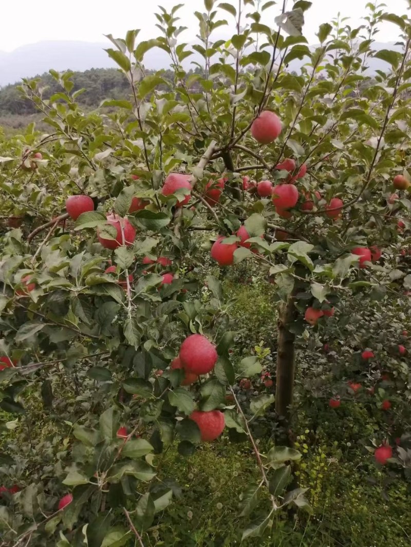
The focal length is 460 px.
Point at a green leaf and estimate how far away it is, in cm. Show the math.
Location: (152, 219)
Edge pixels: (132, 215), (169, 223)
Apparent size = √((169 − 132)² + (223 − 215)²) = 38 px
Actual size ≈ 7.4 cm
Depth = focal length × actual size / apparent size = 460 × 7.4 / 38 = 89.6 cm
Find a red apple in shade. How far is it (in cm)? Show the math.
Location: (198, 354)
Edge pixels: (189, 336), (206, 373)
Apparent size = √((206 − 189)² + (373 − 336)²) = 41 px
Actual size ≈ 8.0 cm
Depth = focal length × actual size / apparent size = 460 × 8.0 / 41 = 89.8 cm
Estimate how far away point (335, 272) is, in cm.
93.1
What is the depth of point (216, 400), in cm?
88.3
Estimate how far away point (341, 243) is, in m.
1.32
